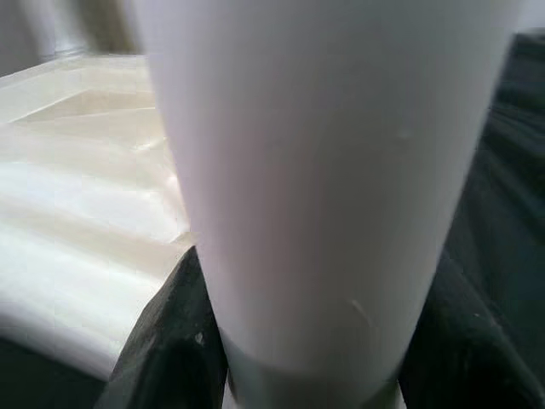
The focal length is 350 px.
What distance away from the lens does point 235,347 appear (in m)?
0.06

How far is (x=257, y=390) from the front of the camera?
0.206 ft

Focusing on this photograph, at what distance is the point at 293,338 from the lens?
0.177 feet

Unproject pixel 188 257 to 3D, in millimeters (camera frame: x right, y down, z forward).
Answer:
(-17, 11, 69)

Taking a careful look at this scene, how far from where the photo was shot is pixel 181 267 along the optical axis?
0.221 feet

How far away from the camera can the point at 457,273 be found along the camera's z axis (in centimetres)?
6.2

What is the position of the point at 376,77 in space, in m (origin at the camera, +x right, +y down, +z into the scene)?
(0.013, -0.015, 0.042)

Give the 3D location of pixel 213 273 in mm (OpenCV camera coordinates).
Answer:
(-10, 12, 58)

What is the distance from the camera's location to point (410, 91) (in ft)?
0.14

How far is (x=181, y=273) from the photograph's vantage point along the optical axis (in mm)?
66

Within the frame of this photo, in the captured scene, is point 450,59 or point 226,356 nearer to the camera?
point 450,59

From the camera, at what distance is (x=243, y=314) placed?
0.184 feet

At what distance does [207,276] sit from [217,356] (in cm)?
1.5

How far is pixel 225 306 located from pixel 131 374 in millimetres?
18

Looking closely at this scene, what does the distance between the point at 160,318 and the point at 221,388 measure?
1.8cm

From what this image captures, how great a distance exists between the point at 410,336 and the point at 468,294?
1.2 cm

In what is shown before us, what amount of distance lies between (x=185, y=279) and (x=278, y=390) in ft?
0.09

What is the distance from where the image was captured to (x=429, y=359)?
0.06 m

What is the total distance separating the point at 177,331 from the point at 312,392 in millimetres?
25
